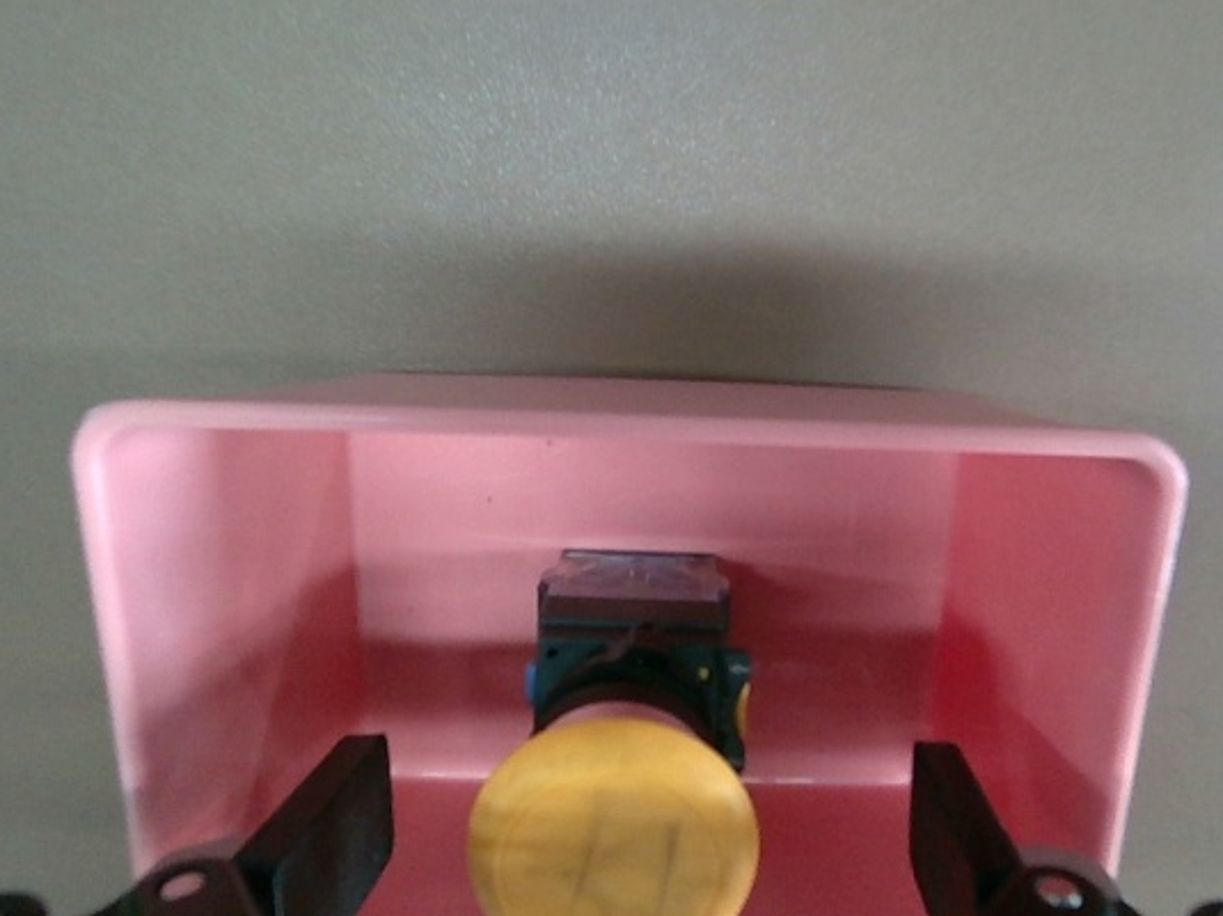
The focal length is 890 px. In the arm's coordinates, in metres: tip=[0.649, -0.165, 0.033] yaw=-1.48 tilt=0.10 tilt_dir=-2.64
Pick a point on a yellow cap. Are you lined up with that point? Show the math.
Yellow cap: at (614, 848)
Where the gripper would land: (659, 763)
Offset right in the image ≈ -0.005 m
Offset up in the image ≈ 0.016 m (measured in the arm's xy plane; from this camera angle, the point appears below the landing spot)
Image right, in the arm's axes = (cos(yaw), sin(yaw)) = (cos(-1.48), sin(-1.48)) = (0.091, -0.996)
Image up, in the arm's axes = (-sin(yaw), cos(yaw)) = (0.996, 0.091)
Move = offset right × image right + offset up × image up = -0.005 × (0.091, -0.996) + 0.016 × (0.996, 0.091) = (0.015, 0.006) m
New position = tip + move = (0.649, -0.165) + (0.015, 0.006) = (0.664, -0.159) m
Length of the move = √(0.015² + 0.006²) = 0.016 m
Lined up (within 0.02 m)? 0.016 < 0.02, so yes
